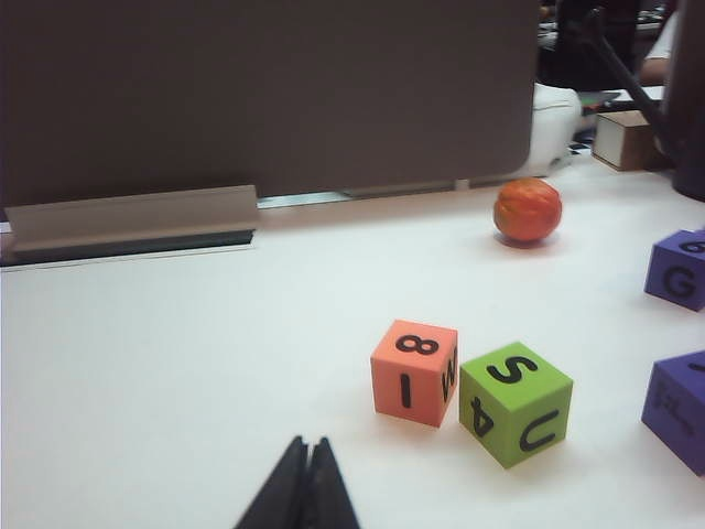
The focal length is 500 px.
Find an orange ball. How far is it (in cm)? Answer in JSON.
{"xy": [527, 206], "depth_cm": 56.5}
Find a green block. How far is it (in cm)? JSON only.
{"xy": [514, 397], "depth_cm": 30.6}
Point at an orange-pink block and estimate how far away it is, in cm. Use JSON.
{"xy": [414, 358], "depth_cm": 34.6}
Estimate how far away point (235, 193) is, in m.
0.737
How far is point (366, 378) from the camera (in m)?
0.409
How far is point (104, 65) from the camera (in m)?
0.674
